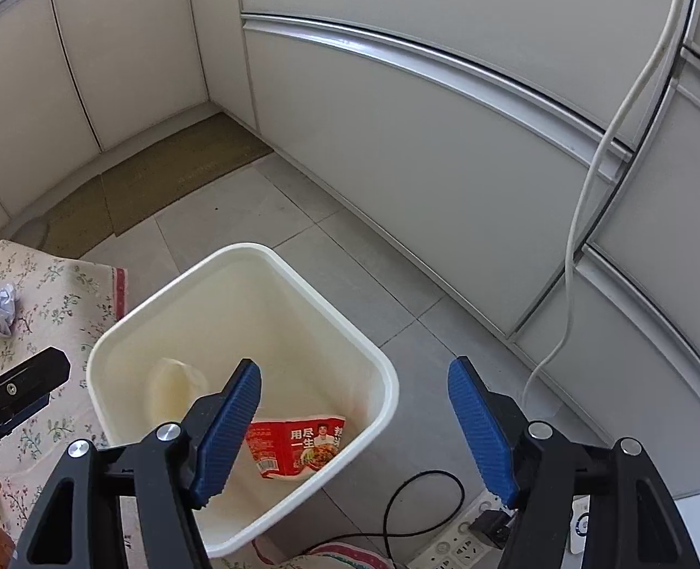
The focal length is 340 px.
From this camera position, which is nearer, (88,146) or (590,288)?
(590,288)

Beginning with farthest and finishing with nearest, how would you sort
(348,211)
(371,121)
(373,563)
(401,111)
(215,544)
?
(348,211) → (371,121) → (401,111) → (373,563) → (215,544)

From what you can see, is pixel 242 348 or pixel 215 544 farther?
pixel 242 348

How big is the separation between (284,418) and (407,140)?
404 mm

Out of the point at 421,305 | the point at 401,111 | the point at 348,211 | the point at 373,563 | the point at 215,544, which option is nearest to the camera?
the point at 215,544

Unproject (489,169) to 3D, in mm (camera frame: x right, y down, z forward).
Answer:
(148, -122, 322)

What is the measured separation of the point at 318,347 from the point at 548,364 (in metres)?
0.31

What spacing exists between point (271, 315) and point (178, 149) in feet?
2.69

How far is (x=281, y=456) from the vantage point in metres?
0.40

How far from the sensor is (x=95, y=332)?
11.53 inches

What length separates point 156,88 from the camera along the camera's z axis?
0.78m

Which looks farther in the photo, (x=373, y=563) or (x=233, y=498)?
(x=233, y=498)

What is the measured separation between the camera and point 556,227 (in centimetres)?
28.9

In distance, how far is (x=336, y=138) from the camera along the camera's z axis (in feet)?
1.71

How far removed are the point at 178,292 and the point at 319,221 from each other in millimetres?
445

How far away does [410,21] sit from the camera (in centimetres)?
27.7

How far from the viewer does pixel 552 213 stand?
0.933ft

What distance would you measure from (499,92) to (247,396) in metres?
0.32

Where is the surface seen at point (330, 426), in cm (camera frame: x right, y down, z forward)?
(-2.6, 18.9, 42.2)

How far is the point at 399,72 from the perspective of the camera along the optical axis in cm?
33.7

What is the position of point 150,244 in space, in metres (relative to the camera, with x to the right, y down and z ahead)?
(-0.458, -0.090, 0.673)

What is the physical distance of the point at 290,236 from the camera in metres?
0.68

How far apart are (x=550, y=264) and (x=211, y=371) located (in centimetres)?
41.2
